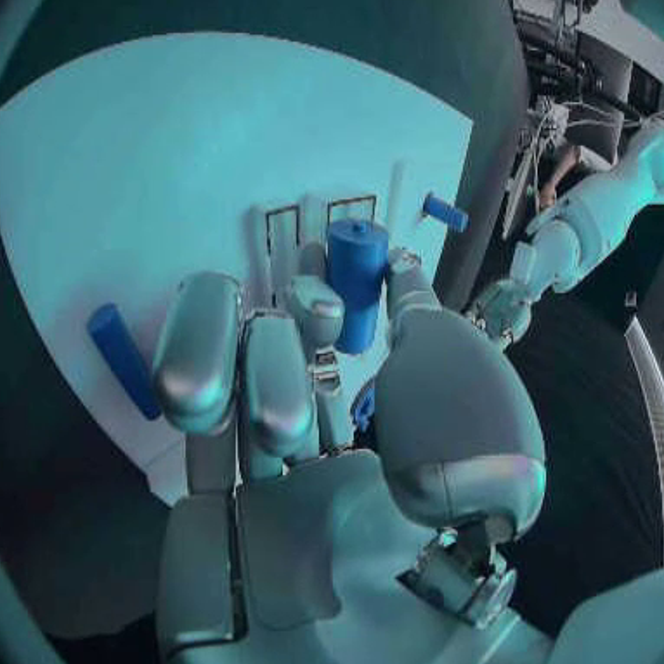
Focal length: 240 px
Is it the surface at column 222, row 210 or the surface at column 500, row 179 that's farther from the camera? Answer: Between the surface at column 500, row 179 and the surface at column 222, row 210, the one that lies farther from the camera is the surface at column 500, row 179.
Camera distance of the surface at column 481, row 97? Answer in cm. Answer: Seen from the camera, the surface at column 481, row 97 lies at a depth of 21.0 cm.
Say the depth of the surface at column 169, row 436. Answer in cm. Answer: Measured from the camera, the surface at column 169, row 436 is 12.9 cm away.
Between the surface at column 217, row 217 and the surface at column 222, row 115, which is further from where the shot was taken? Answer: Of the pair the surface at column 222, row 115 and the surface at column 217, row 217, the one farther out is the surface at column 217, row 217.
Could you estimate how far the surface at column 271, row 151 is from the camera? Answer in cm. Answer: The depth of the surface at column 271, row 151 is 10.1 cm.
